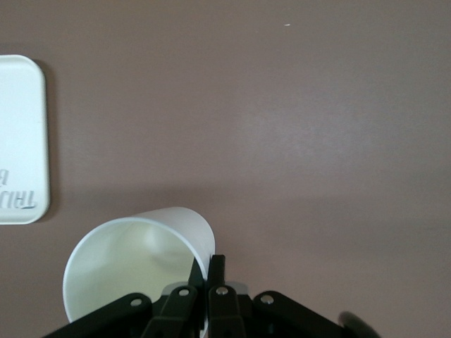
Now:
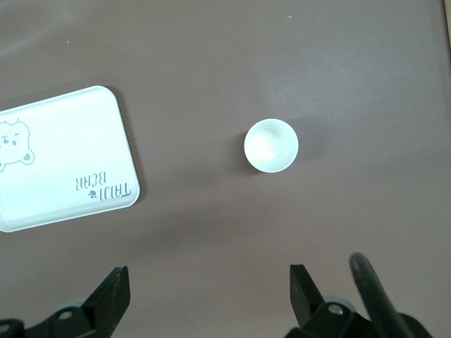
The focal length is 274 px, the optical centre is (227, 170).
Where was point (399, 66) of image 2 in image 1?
[412, 115]
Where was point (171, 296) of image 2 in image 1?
out of view
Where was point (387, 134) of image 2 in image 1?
[384, 198]
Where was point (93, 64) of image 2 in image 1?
[24, 27]
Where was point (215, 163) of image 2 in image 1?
[156, 190]
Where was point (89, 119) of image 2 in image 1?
[1, 96]
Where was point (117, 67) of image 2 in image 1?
[55, 38]
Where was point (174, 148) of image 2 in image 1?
[107, 158]
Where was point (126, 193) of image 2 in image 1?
[30, 205]
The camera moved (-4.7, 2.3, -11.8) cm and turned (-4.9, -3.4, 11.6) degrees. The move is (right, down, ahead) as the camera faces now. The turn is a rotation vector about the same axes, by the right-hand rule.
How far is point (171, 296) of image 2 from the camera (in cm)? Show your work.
Match in image 1: out of view, so can't triangulate
Depth by eye ≈ 52.0 cm
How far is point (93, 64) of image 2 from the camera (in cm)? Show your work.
Match in image 1: (24, 27)
Lens distortion: small
Without the rotation = (24, 27) rotated by (4.9, 3.4, -11.6) degrees = (14, 46)
Parallax in x = 14 - 93 = -79 px
Pixels from centre = 14 - 227 = -213 px
Depth = (focal length × move right - pixels from centre × move ahead) / parallax = (274 × (-4.7) - (-213) × (-11.8)) / (-79) = (-1287.8 - 2513.4) / (-79) = -3801.2 / (-79) = 48.1 cm
